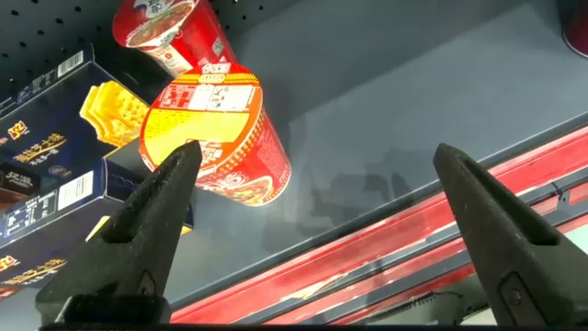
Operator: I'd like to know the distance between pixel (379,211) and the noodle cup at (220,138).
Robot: 14.2cm.
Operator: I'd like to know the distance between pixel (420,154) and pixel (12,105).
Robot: 38.9cm.
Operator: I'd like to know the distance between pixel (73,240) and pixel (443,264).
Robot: 69.4cm.
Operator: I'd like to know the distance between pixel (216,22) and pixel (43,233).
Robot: 24.1cm.
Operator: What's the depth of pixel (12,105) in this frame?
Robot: 28.8cm.
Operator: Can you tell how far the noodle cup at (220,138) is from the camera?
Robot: 19.1cm.
